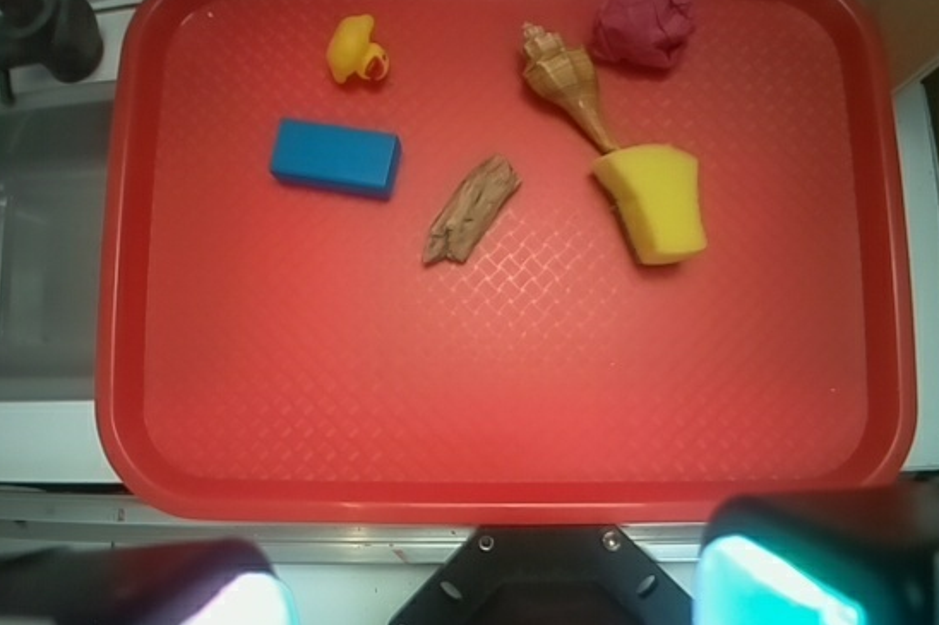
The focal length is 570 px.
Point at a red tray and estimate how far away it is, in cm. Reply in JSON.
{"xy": [508, 459], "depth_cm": 28.0}
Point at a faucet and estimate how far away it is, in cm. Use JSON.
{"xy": [28, 29], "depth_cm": 26.7}
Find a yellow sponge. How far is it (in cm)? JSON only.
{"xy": [653, 202], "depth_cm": 25.9}
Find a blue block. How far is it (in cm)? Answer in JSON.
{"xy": [334, 156], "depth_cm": 27.6}
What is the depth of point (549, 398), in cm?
28.2
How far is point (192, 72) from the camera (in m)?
0.29
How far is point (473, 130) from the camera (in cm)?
29.1
